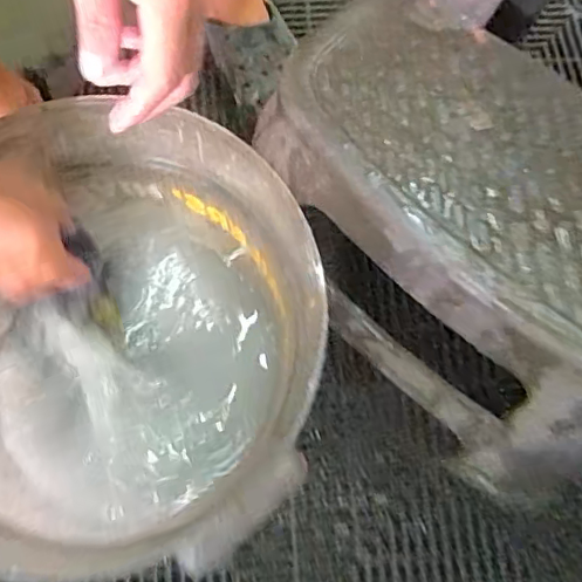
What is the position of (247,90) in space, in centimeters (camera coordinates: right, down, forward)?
(-5.2, -24.0, 77.6)

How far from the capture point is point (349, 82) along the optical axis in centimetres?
49.0

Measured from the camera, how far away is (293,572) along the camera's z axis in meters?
0.664

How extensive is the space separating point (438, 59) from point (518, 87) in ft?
0.206

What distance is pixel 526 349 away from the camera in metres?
0.453

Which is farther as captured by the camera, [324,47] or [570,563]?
[570,563]

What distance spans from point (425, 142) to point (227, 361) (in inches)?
11.39

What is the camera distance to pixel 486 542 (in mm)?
675

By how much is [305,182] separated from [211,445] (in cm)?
26.8

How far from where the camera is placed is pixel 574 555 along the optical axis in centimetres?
68.4

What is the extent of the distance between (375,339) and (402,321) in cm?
17.5

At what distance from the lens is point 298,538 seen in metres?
0.675

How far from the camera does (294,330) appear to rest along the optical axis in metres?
0.522

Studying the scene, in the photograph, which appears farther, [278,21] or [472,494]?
[278,21]

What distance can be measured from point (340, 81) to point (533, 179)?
15.5cm

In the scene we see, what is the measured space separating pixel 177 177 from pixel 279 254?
4.36 inches

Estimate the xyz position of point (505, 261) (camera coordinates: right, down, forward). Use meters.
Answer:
(0.142, -0.021, 0.455)

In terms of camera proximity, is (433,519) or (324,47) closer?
(324,47)

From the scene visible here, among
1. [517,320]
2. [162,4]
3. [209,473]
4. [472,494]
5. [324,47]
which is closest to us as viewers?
[162,4]

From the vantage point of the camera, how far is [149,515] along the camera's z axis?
60.5cm

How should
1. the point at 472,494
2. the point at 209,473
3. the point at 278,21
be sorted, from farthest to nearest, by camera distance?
the point at 278,21, the point at 472,494, the point at 209,473

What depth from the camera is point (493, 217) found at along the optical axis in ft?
1.517

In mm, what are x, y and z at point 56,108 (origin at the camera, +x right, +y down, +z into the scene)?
(-178, -139, 485)
